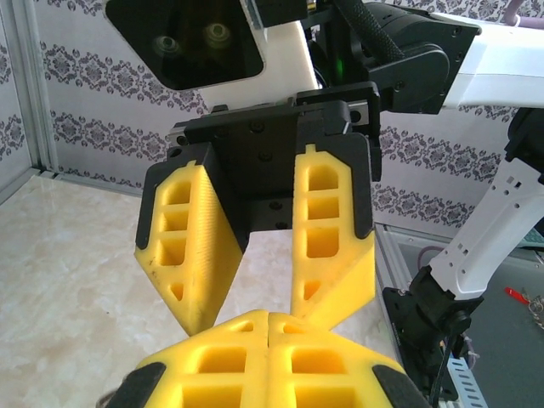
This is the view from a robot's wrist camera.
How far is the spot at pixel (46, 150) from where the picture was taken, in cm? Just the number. 71.9
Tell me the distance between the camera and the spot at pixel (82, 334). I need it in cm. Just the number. 44.2
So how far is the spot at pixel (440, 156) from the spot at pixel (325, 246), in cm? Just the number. 70.9
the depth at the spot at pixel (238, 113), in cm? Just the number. 14.4
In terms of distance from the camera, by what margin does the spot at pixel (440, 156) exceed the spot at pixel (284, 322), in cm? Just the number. 63.0
